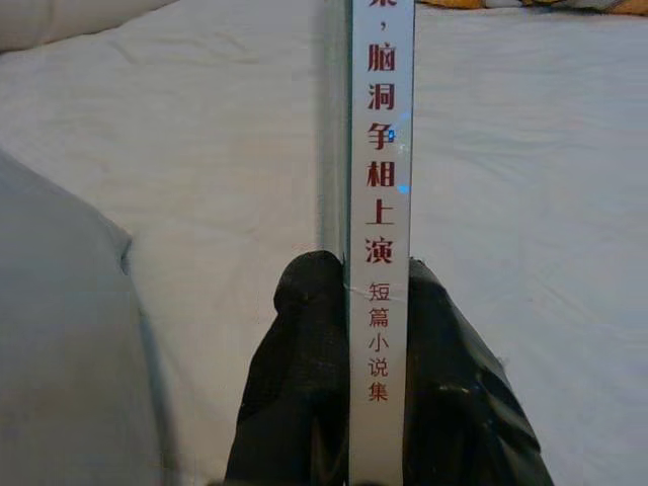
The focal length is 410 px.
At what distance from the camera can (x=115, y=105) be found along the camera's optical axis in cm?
55.5

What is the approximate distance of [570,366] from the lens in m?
0.251

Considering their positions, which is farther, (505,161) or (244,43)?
(244,43)

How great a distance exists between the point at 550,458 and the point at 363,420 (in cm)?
20.8

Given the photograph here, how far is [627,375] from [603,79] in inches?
15.59

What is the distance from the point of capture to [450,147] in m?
0.418

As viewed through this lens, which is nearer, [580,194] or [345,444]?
[345,444]

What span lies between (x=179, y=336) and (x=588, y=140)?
42.4 cm

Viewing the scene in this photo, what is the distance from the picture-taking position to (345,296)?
70 millimetres

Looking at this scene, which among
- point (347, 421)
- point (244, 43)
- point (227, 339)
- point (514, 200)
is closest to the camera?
point (347, 421)

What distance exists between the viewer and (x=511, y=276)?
300mm

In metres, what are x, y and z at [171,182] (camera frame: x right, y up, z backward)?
(-0.158, 0.060, -0.417)

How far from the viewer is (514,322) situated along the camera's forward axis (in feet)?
0.897

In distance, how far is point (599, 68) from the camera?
1.669ft

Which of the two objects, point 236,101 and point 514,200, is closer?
point 514,200

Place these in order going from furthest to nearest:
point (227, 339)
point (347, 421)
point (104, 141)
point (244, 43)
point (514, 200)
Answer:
point (244, 43) > point (104, 141) > point (514, 200) > point (227, 339) > point (347, 421)

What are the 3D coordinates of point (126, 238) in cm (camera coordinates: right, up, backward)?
(-17.6, 0.3, -35.7)

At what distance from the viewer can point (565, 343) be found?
261 mm

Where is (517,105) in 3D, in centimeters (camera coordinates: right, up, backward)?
(21.8, 15.5, -46.6)

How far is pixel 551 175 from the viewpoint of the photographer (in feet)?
1.238

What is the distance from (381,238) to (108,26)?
0.993 metres

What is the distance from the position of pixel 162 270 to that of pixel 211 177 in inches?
4.94

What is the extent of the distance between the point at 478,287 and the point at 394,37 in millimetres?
257
